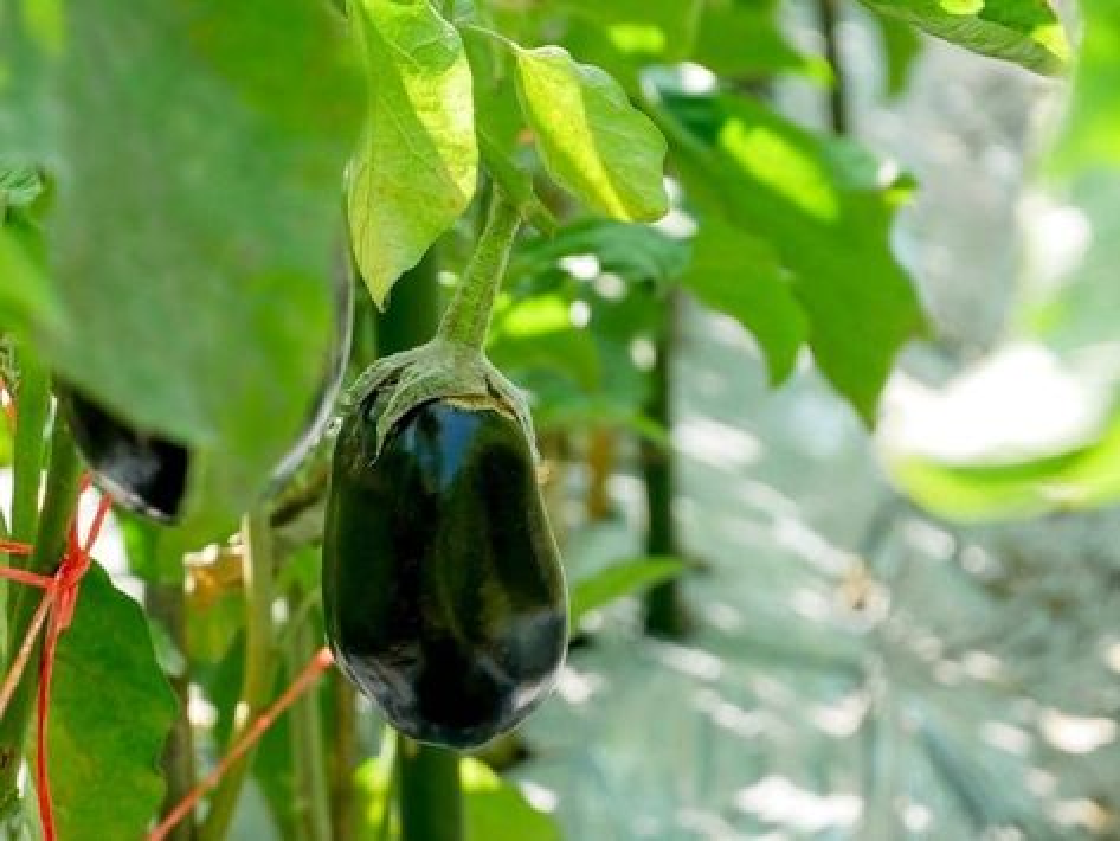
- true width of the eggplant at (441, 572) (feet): 0.3
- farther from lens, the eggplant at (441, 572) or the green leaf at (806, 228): green leaf
